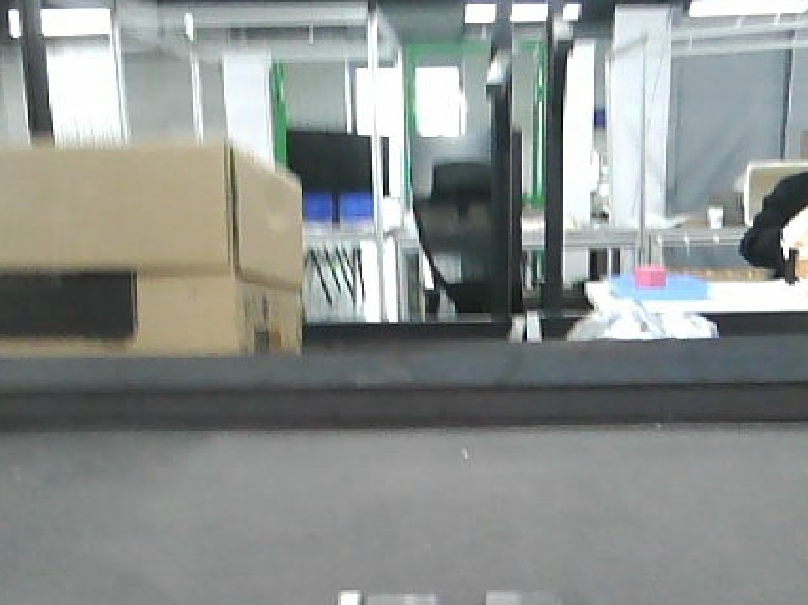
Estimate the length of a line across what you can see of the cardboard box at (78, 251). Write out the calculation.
Actual size ≈ 20.4 cm
Opposite edges: (78, 148), (78, 351)
Size in the image = 351 - 148 = 203 px
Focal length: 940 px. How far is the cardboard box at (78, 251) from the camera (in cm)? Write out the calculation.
Distance = focal length · actual size / size in the image = 940 · 20.4 / 203 = 94.5 cm
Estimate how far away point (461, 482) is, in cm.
76.2
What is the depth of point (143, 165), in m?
0.942
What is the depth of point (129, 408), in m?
0.961
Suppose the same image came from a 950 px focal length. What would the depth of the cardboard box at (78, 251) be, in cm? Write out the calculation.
Distance = focal length · actual size / size in the image = 950 · 20.4 / 203 = 95.5 cm
